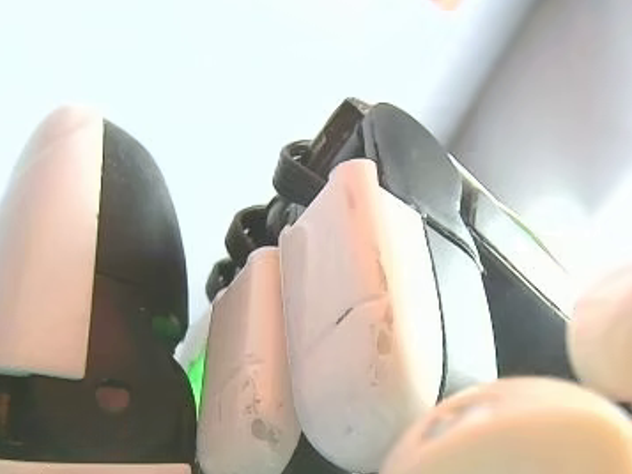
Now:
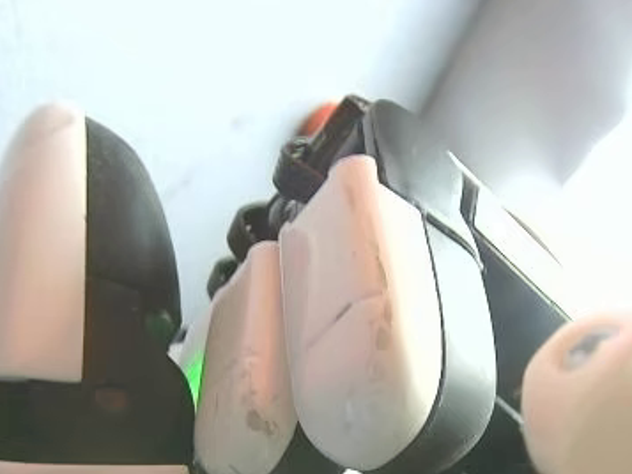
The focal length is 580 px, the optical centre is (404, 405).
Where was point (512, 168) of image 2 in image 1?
[539, 202]
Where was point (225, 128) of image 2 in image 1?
[265, 174]
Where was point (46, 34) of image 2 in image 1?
[106, 99]
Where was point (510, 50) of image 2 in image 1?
[538, 89]
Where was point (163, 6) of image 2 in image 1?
[214, 67]
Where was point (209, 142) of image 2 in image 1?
[249, 187]
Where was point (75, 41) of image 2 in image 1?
[132, 104]
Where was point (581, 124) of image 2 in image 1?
[609, 160]
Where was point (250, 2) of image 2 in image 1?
[294, 58]
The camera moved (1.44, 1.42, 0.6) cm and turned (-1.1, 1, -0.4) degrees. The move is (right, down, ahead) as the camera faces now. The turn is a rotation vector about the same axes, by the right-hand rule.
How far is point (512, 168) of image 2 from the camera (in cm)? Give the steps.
In image 1: (539, 202)
Lens distortion: small
With the camera's turn undone = (539, 202) rotated by (1.1, -1, 0.4) degrees = (531, 191)
Disparity in y = 191 − 168 = 23 px
Pixels from centre = 191 − 405 = -214 px
Depth = (focal length × move down − pixels from centre × move ahead) / disparity = (580 × 1.42 − (-214) × 0.6) / 23 = (823.6 − (-128.4)) / 23 = 952 / 23 = 41.4 cm
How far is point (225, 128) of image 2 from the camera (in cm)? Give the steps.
In image 1: (265, 174)
Lens distortion: small
With the camera's turn undone = (265, 174) rotated by (1.1, -1, 0.4) degrees = (255, 159)
Disparity in y = 159 − 128 = 31 px
Pixels from centre = 159 − 405 = -246 px
Depth = (focal length × move down − pixels from centre × move ahead) / disparity = (580 × 1.42 − (-246) × 0.6) / 31 = (823.6 − (-147.6)) / 31 = 971.2 / 31 = 31.3 cm
